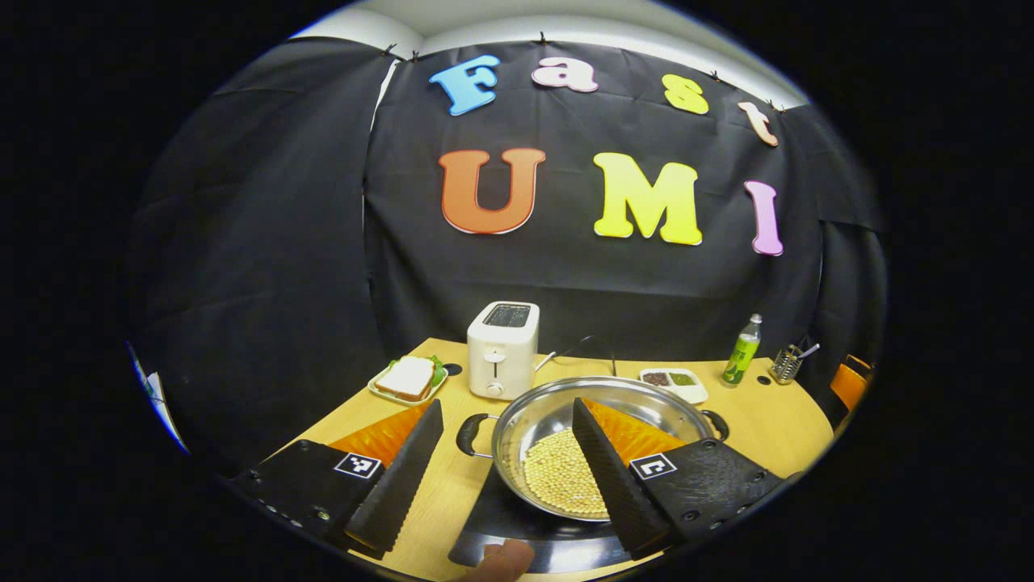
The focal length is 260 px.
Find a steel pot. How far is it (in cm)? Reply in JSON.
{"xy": [615, 393], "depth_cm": 35.0}
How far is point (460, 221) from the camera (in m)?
0.715
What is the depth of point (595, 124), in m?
0.600
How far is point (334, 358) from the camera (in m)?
0.572
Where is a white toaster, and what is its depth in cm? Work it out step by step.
Position in the image: (504, 328)
Edge pixels: (468, 348), (536, 352)
Size in pixels = sqrt((536 - 468)**2 + (352 - 348)**2) = 68 px
True size ~ 11.9 cm
Distance = focal length * true size / size in pixels = 260 * 11.9 / 68 = 45.5 cm
